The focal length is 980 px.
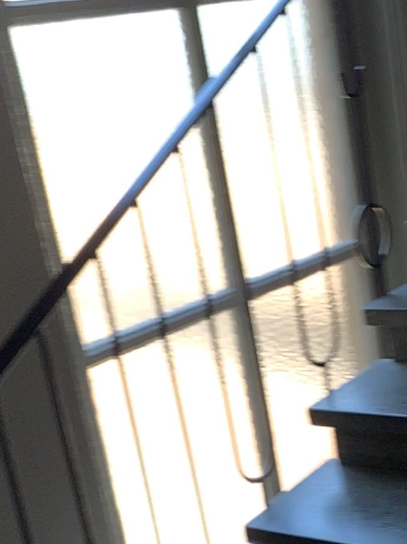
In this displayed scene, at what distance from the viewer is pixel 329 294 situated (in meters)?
3.16

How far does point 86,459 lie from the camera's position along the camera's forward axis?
2.18 metres

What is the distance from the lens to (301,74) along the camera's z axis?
3.25m

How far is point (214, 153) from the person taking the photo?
2196 millimetres

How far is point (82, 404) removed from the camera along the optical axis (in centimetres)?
217

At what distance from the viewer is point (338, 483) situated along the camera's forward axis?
88.4 inches

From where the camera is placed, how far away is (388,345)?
256cm

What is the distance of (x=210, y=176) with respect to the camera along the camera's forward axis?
87.2 inches
